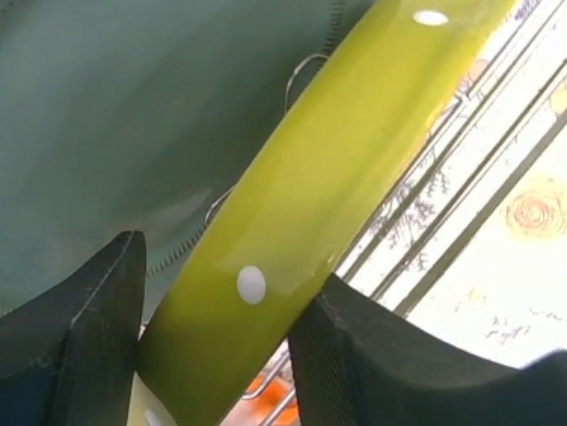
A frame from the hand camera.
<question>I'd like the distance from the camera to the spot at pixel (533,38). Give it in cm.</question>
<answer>It's 27.0 centimeters away.</answer>
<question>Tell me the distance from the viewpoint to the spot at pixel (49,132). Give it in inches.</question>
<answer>I'd estimate 6.2 inches.</answer>
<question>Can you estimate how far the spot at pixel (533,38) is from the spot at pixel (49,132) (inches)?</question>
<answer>It's about 8.5 inches.</answer>
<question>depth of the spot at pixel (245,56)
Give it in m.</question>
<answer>I'd estimate 0.211 meters.</answer>
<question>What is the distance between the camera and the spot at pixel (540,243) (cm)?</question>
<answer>Maybe 29.6 centimeters.</answer>
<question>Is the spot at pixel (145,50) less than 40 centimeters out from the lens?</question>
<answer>Yes.</answer>
